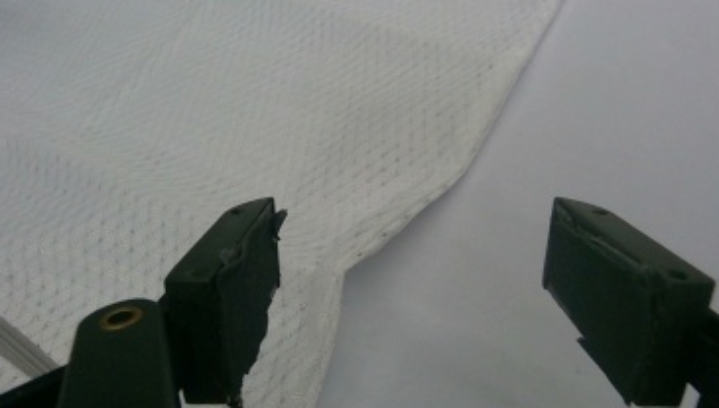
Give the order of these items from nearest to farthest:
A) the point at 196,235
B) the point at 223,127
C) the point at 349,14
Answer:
the point at 196,235
the point at 223,127
the point at 349,14

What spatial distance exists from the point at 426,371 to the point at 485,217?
6.9 cm

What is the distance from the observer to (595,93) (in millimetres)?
213

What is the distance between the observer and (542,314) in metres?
0.16

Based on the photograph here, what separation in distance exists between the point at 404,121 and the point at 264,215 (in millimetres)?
136

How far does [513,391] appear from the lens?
0.494 feet

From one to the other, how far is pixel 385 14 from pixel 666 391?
24.0 centimetres

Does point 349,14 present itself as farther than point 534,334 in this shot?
Yes

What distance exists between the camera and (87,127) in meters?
0.23

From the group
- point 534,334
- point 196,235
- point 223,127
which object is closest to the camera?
point 534,334

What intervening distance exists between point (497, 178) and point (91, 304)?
0.597 feet

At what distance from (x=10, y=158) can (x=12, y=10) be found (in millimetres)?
133

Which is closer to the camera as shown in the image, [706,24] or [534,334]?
[534,334]

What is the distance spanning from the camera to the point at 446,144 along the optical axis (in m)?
0.20

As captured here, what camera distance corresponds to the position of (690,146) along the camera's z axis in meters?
0.19

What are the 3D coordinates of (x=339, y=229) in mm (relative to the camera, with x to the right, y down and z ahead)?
(-8, 11, 188)

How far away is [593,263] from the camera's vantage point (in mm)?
81

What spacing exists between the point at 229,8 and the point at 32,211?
6.28 inches

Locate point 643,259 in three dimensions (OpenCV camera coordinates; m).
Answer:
(0.048, 0.009, 0.071)

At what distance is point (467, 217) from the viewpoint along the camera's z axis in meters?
0.18

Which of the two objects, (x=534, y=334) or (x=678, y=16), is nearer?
(x=534, y=334)

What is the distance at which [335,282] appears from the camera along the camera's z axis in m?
0.18

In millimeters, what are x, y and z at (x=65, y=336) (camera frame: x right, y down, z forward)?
(-117, 53, 174)
